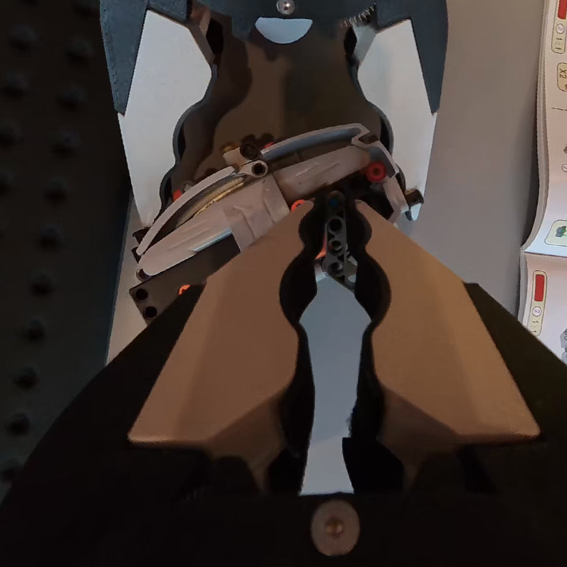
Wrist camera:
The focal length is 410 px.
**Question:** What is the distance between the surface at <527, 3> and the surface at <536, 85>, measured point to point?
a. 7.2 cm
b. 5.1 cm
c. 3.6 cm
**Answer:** b. 5.1 cm

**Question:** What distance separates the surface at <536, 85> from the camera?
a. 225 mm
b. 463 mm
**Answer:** a. 225 mm

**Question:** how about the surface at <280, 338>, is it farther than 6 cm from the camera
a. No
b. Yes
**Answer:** b. Yes

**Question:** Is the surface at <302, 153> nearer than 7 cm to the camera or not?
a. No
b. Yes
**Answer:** a. No

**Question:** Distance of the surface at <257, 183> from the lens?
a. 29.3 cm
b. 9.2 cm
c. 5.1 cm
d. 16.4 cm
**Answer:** d. 16.4 cm

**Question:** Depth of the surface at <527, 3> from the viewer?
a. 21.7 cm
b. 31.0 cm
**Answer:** a. 21.7 cm

